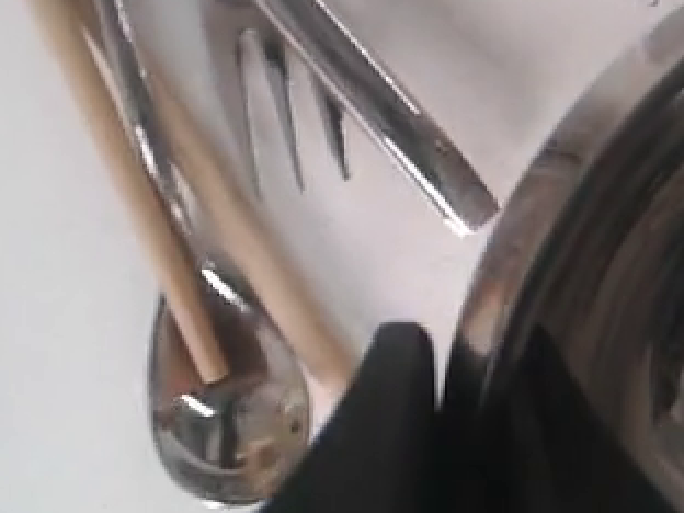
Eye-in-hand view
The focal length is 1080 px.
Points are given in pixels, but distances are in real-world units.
1. What's the straight distance from the spot at pixel [108, 58] over to the spot at pixel [437, 334]?
roughly 84 mm
2. the depth at the spot at pixel [608, 476]?
roughly 86 mm
3. Depth to the spot at pixel [595, 437], please.
roughly 94 mm
